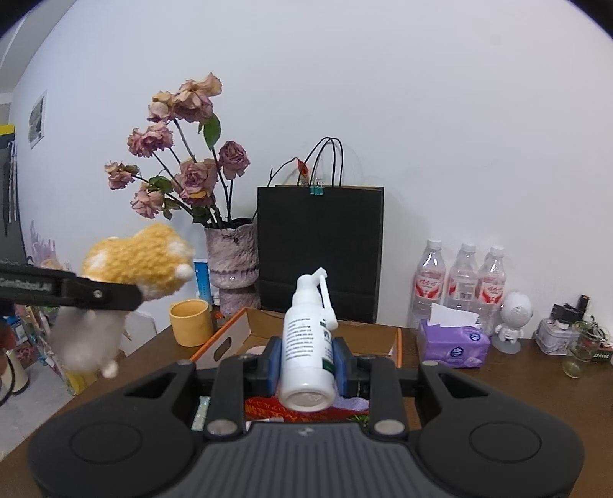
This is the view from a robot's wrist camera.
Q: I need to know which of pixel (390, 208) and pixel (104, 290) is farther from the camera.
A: pixel (390, 208)
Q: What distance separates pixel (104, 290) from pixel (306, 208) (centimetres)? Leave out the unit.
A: 42.9
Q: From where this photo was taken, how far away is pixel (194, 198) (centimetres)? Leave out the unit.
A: 50.3
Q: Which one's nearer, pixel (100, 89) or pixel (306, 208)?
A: pixel (306, 208)
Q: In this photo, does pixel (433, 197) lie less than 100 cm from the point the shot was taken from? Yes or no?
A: yes
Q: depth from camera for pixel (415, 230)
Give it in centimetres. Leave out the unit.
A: 58.8
